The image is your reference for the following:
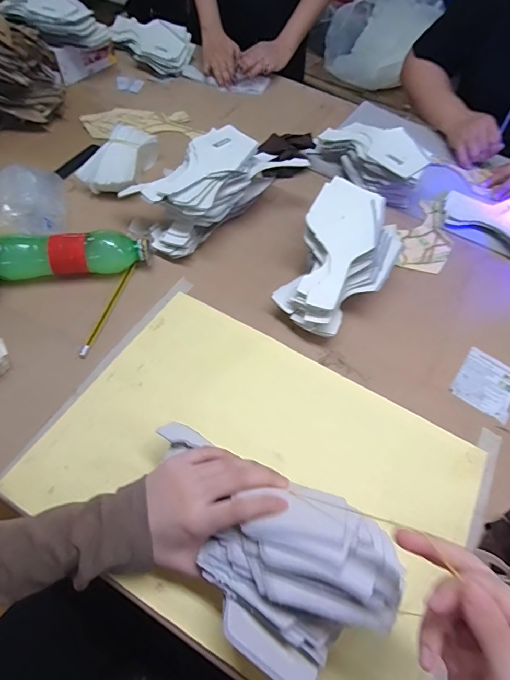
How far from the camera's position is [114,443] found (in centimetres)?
44.0

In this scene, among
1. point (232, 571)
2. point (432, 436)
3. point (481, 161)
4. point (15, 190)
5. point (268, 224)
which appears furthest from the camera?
point (481, 161)

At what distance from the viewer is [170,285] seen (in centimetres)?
55.8

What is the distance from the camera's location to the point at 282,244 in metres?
0.618

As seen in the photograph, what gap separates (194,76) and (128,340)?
682 mm

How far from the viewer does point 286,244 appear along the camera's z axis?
0.621 metres

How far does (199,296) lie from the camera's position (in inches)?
21.80

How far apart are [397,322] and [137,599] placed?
44.6 cm

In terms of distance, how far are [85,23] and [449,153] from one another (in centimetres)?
74.4

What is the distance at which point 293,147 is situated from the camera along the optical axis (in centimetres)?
70.4

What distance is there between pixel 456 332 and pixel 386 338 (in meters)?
0.103

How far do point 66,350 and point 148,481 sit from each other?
0.214 metres

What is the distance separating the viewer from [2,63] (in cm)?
60.9

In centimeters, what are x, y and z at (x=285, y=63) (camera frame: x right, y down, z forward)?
(6.7, -60.2, 85.2)

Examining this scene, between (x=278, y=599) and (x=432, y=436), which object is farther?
(x=432, y=436)

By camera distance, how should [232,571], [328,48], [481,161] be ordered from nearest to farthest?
[232,571]
[481,161]
[328,48]

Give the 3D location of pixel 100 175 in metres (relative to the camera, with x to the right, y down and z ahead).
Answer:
(-0.239, -0.256, 0.607)

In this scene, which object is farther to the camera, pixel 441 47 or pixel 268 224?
pixel 441 47

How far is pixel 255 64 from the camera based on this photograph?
2.694 ft

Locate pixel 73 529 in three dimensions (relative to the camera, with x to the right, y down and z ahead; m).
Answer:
(-0.152, 0.158, 0.327)

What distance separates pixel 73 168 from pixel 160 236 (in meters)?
0.219

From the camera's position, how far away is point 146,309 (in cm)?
53.7
